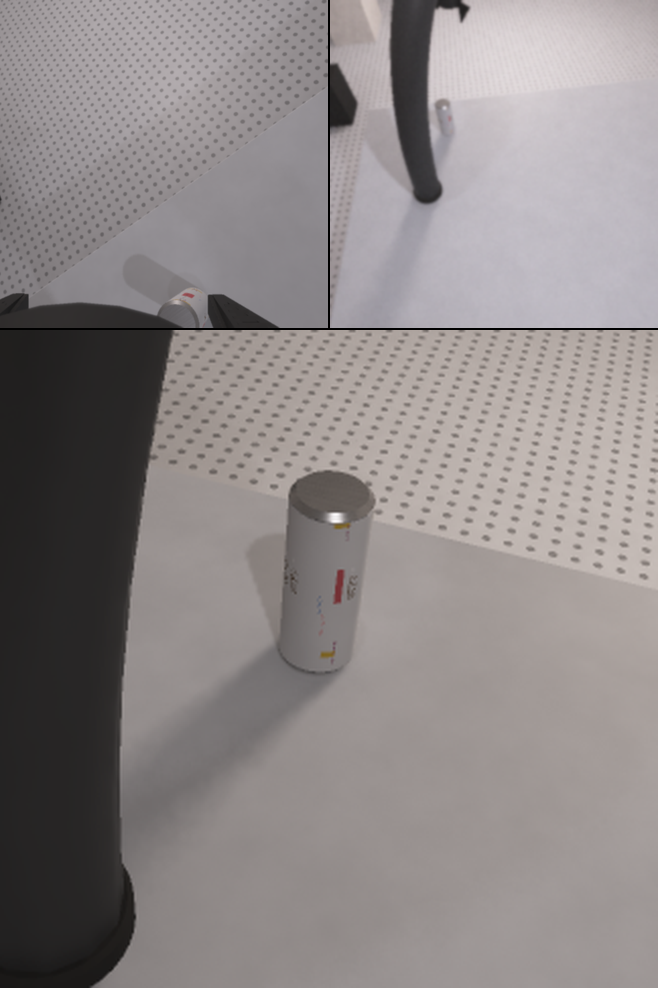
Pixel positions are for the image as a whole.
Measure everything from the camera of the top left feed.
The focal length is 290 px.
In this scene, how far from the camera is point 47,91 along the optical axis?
1646mm

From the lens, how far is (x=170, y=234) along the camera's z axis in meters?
0.512

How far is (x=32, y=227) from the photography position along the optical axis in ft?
4.697

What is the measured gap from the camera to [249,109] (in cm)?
131.5

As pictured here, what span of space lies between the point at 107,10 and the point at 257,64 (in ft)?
3.082

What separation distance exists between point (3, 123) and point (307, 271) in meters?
1.728

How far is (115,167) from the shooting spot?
1.403m

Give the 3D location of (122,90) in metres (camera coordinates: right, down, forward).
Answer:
(-0.219, -0.383, 1.513)

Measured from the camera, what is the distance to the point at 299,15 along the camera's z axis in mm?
1375

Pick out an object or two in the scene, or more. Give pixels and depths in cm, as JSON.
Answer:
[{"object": "can", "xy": [186, 309], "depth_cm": 35.0}]

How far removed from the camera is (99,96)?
1.541m

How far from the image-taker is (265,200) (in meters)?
0.490

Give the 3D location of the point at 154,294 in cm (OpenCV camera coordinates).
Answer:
(-1.7, 22.0, 49.2)
